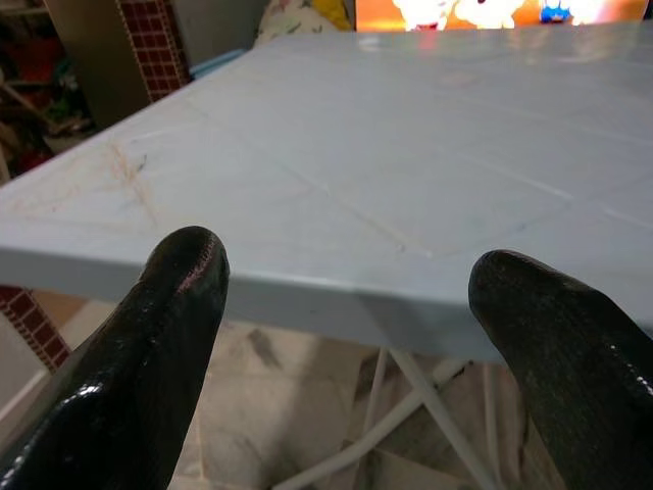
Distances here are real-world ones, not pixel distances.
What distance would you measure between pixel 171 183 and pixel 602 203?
0.31m

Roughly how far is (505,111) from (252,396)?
2.710 feet

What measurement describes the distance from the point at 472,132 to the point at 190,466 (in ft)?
2.82

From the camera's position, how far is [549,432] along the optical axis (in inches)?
3.03

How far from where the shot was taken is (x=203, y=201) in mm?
311

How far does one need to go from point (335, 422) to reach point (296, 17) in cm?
122.1

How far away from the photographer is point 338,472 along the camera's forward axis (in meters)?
0.82

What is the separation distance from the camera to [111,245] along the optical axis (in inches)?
10.86

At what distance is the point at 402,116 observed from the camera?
415 millimetres

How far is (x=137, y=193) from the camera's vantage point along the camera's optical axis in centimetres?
33.5

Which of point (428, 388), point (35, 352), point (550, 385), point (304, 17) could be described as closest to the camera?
point (550, 385)

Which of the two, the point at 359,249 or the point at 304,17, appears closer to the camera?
the point at 359,249

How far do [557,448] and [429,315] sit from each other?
0.443ft

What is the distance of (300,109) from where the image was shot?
0.47m

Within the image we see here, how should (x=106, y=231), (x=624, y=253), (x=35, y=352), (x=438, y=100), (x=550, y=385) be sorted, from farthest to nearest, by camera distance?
(x=35, y=352), (x=438, y=100), (x=106, y=231), (x=624, y=253), (x=550, y=385)

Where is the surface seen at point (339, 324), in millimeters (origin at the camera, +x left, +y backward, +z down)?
(-6, -232, 44)

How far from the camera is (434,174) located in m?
0.31

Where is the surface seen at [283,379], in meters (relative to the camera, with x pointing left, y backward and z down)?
(0.109, -0.995, 0.320)

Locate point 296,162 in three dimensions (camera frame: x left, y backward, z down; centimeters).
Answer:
(2.7, -34.7, -6.9)

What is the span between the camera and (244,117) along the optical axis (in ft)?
1.52

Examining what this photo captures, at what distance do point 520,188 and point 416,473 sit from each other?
72.0 centimetres

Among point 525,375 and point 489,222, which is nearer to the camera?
point 525,375

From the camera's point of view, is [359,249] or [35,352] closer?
[359,249]
